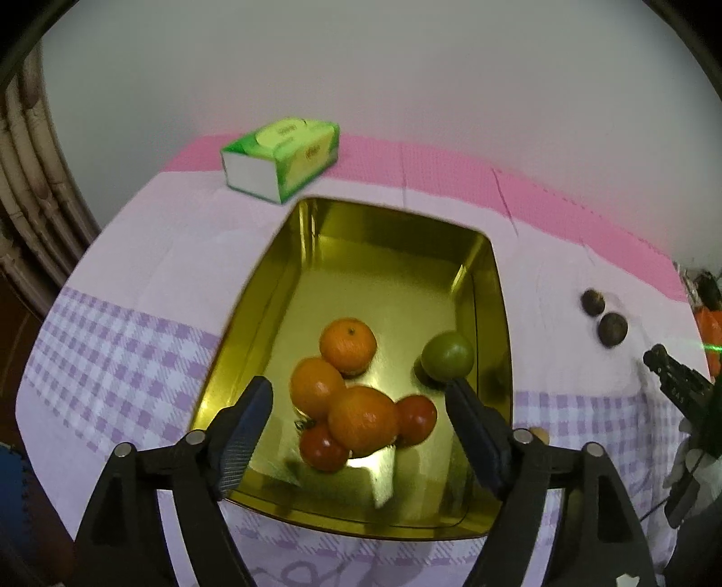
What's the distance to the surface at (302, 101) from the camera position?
14.6 inches.
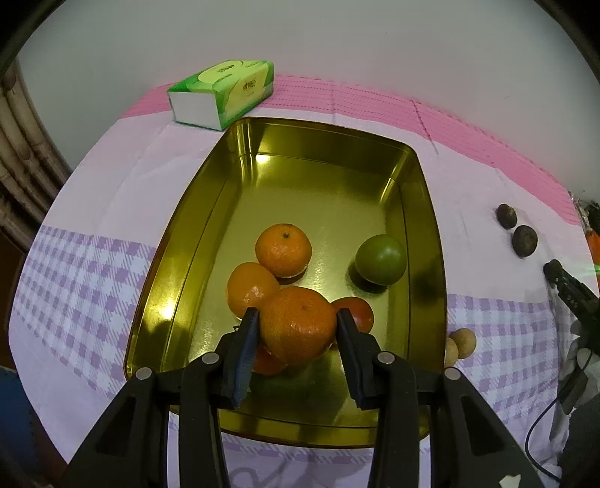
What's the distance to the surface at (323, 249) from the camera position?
7.2 inches.
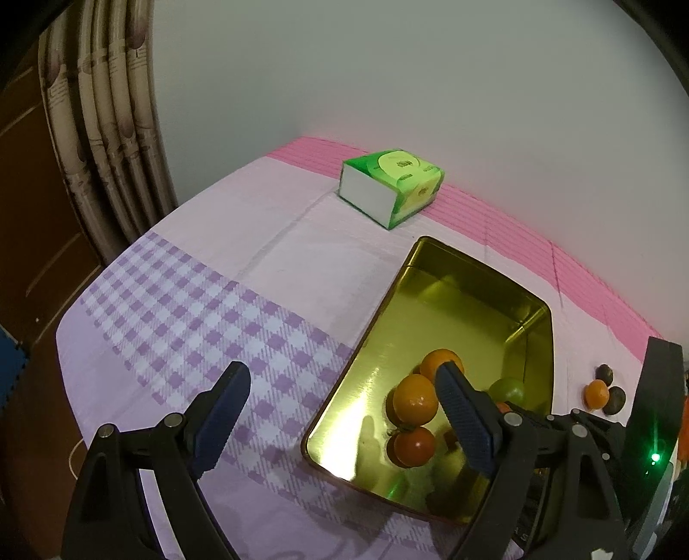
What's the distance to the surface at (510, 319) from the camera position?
10.7 inches.
